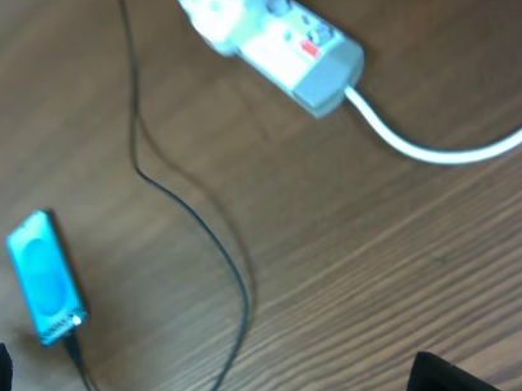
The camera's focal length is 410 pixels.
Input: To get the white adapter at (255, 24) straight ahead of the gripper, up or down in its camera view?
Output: Move up in the image.
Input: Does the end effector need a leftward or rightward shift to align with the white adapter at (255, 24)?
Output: Right.
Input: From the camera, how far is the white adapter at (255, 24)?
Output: I'd estimate 38.3 cm.
